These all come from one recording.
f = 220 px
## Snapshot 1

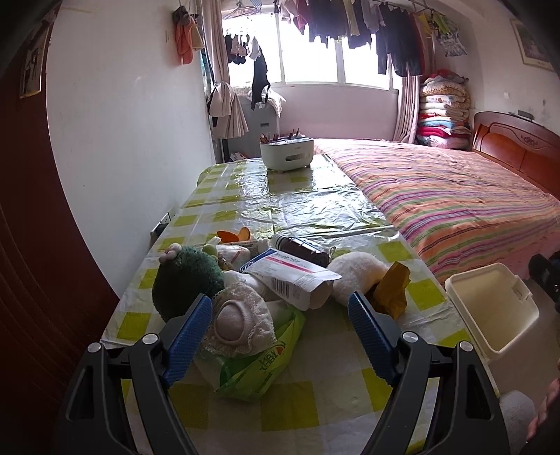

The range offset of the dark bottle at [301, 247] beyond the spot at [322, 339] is 0.092 metres.
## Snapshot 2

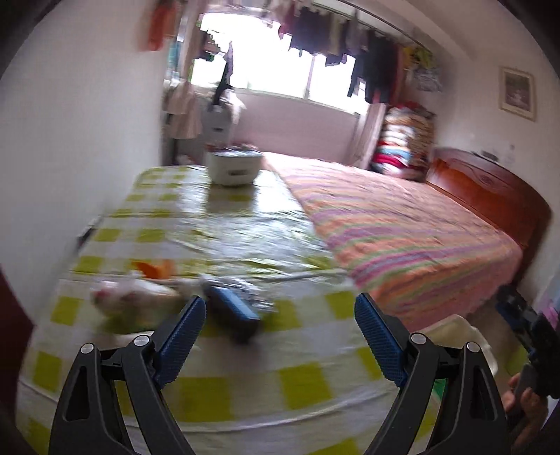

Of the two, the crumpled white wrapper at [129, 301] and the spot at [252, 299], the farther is the spot at [252, 299].
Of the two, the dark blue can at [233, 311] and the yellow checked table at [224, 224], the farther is the yellow checked table.
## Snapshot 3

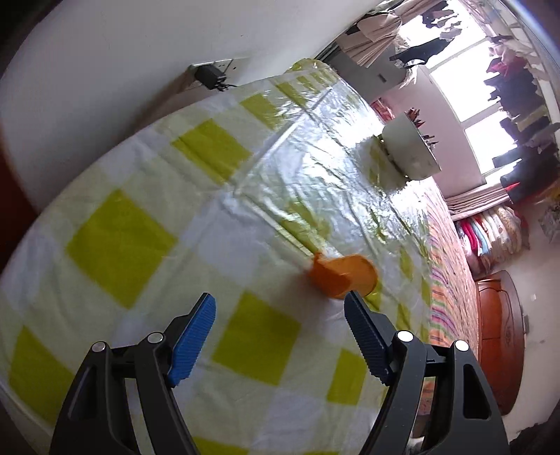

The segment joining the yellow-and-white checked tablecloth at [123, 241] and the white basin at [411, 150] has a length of 0.600 metres.
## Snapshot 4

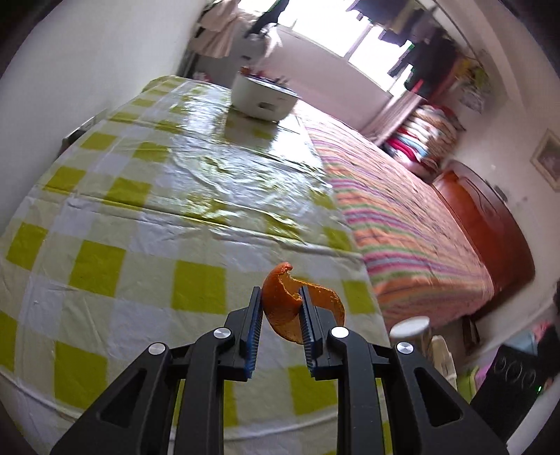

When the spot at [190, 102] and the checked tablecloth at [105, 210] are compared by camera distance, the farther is the spot at [190, 102].
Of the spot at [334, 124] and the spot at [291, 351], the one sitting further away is the spot at [334, 124].
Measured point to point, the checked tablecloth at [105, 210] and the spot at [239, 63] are 1.927 metres apart.
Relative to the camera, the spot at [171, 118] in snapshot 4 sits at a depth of 0.378 metres.
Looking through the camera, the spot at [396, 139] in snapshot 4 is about 2.266 metres away.
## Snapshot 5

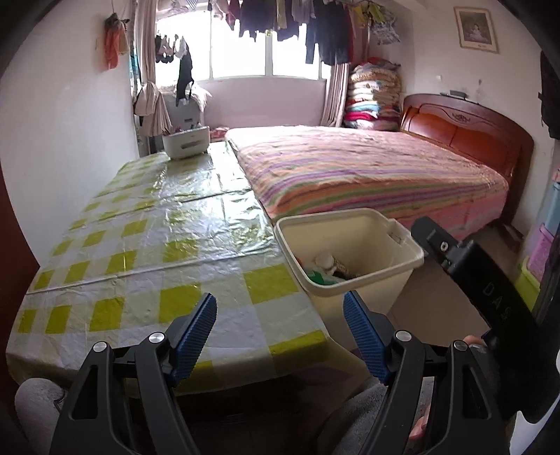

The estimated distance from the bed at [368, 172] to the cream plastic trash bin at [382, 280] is 0.444 metres.
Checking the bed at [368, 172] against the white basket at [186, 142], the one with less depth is the bed.
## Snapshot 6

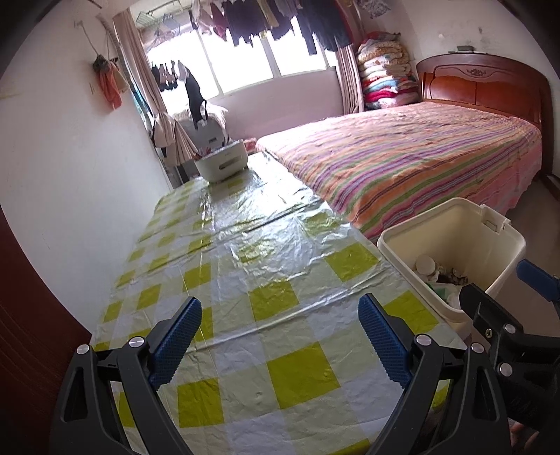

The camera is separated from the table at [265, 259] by 0.327 metres.
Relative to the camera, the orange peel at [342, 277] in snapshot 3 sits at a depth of 0.170 metres.
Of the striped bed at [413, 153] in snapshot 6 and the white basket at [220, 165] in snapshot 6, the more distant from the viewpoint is the white basket.
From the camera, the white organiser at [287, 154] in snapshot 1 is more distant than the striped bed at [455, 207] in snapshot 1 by 0.286 metres.
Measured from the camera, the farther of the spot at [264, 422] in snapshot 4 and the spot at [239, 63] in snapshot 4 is the spot at [239, 63] in snapshot 4.
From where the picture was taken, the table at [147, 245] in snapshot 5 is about 0.319 metres away.
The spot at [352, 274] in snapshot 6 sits 0.248 metres from the camera.
